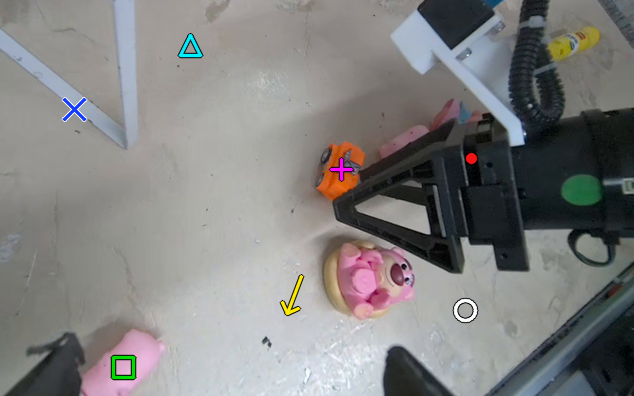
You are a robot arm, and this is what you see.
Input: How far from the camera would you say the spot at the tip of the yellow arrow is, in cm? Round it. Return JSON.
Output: {"result_cm": 28}
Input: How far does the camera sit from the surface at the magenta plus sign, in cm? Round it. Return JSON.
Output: {"result_cm": 30}
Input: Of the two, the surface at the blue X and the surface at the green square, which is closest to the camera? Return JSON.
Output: {"result": "surface at the green square"}
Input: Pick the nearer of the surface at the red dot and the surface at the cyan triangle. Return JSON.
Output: {"result": "surface at the red dot"}
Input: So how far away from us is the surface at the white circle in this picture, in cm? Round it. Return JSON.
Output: {"result_cm": 35}
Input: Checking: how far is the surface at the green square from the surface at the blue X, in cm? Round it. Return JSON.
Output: {"result_cm": 17}
